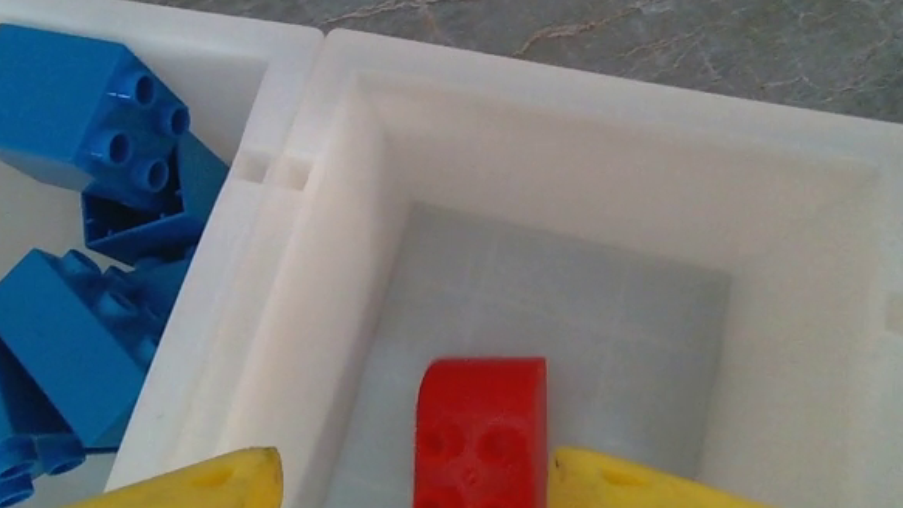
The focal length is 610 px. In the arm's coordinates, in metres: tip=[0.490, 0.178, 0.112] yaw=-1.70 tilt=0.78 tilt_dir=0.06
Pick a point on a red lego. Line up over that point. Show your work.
Red lego: pixel (480, 440)
Going straight down, the gripper lands at: (463, 463)
Error right in the image ≈ 0.004 m
Error up in the image ≈ 0.006 m
Image right, in the arm's axes = (cos(yaw), sin(yaw)) = (cos(-1.70), sin(-1.70)) = (-0.129, -0.992)
Image up, in the arm's axes = (-sin(yaw), cos(yaw)) = (0.992, -0.129)
Move = error right × image right + error up × image up = 0.004 × (-0.129, -0.992) + 0.006 × (0.992, -0.129) = (0.005, -0.005) m
New position = tip + move = (0.490, 0.178) + (0.005, -0.005) = (0.495, 0.173) m
Distance to move = √(0.005² + (-0.005)²) = 0.007 m
Already lined up (within 0.02 m)? 0.007 < 0.02, so yes
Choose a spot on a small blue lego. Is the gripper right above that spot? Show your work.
Small blue lego: pixel (85, 343)
Going straight down, the gripper lands at: (463, 463)
Error right in the image ≈ -0.079 m
Error up in the image ≈ 0.027 m
Image right, in the arm's axes = (cos(yaw), sin(yaw)) = (cos(-1.70), sin(-1.70)) = (-0.129, -0.992)
Image up, in the arm's axes = (-sin(yaw), cos(yaw)) = (0.992, -0.129)
Move = error right × image right + error up × image up = -0.079 × (-0.129, -0.992) + 0.027 × (0.992, -0.129) = (0.037, 0.075) m
New position = tip + move = (0.490, 0.178) + (0.037, 0.075) = (0.527, 0.253) m
Distance to move = √(0.037² + 0.075²) = 0.084 m
Lined up (within 0.02 m)? 0.084 ≥ 0.02, so no
